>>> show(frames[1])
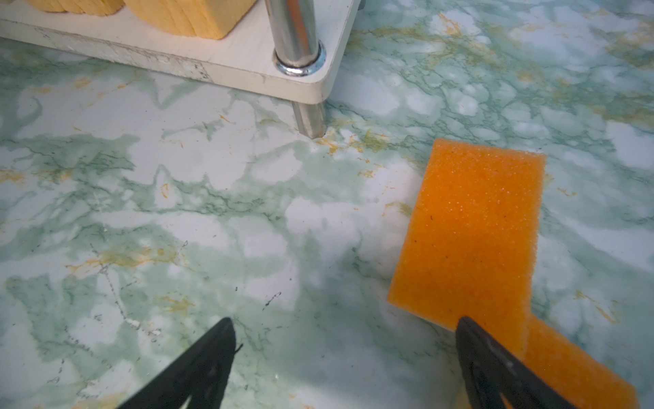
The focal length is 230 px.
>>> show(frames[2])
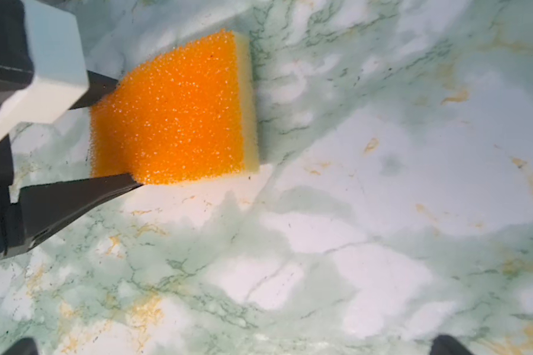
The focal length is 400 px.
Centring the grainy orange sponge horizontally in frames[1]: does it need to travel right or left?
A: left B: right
A
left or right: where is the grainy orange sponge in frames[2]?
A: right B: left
B
